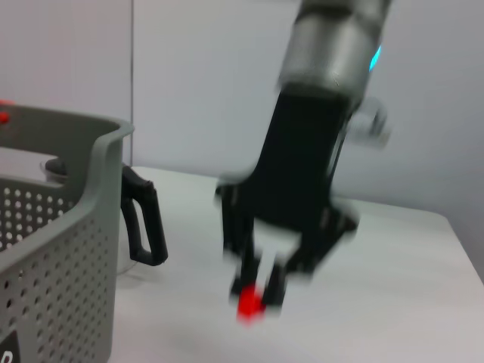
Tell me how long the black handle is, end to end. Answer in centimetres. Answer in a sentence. At full length, the black handle measures close to 10.1 centimetres.
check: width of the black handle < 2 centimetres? Nope.
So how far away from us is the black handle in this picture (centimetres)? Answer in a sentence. The photo places the black handle at a depth of 46.4 centimetres.
